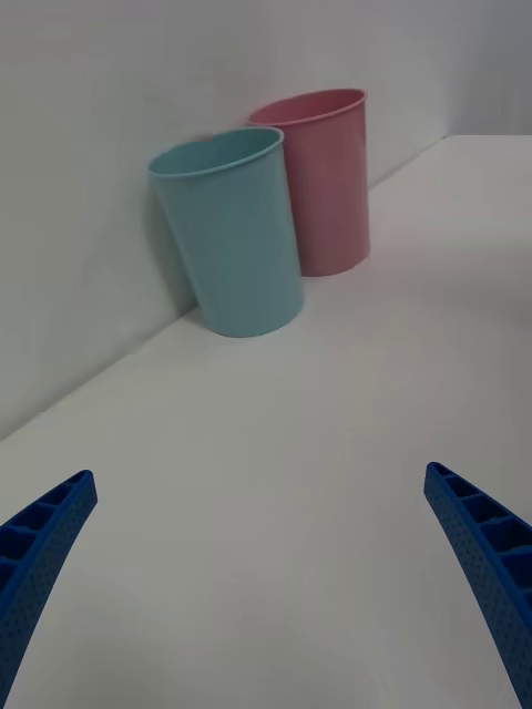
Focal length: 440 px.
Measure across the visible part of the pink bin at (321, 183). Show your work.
True size: about 26.3 cm
Edges: (301, 94), (362, 259)
Apparent size = sqrt((362 - 301)^2 + (259 - 94)^2) = 176 px
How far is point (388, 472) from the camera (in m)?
0.390
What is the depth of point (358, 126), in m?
0.559
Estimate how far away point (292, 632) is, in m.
0.311
